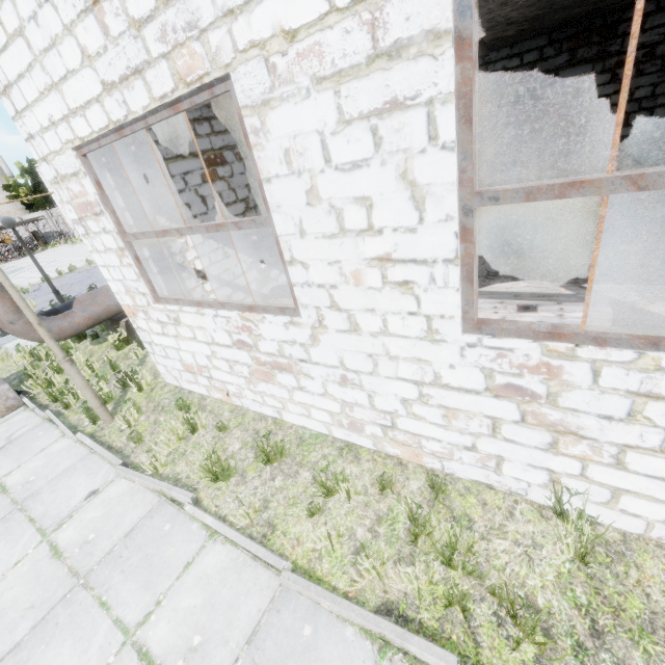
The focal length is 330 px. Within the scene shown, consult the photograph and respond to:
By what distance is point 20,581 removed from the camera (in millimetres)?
3588

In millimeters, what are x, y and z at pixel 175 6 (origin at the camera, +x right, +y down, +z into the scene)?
(-1150, -2380, 2430)

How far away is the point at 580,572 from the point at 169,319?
547cm

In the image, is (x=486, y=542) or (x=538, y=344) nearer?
(x=538, y=344)

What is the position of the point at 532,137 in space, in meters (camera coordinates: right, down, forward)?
(5.39, -5.25, 8.96)

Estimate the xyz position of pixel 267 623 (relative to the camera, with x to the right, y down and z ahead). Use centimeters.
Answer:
(-54, 244, 278)

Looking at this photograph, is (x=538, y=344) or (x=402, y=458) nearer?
(x=538, y=344)

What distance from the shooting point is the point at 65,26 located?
10.1ft

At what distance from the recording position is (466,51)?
1.77 metres

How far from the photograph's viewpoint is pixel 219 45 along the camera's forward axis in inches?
94.8

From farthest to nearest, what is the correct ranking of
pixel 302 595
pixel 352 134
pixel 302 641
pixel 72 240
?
pixel 72 240 → pixel 302 595 → pixel 302 641 → pixel 352 134

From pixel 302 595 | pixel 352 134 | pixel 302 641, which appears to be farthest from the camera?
pixel 302 595

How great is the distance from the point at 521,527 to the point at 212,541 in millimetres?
3043

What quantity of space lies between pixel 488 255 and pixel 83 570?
8379mm

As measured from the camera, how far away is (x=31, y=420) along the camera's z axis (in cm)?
639

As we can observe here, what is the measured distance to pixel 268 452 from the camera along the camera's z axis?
440 cm

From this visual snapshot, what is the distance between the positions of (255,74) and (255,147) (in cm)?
47

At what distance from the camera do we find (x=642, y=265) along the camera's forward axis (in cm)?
568

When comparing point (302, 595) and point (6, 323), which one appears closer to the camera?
point (302, 595)

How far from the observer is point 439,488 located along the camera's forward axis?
3359 millimetres

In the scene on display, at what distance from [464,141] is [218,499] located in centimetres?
426

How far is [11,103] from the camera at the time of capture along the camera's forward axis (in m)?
4.19

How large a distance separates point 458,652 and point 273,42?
4.43 metres
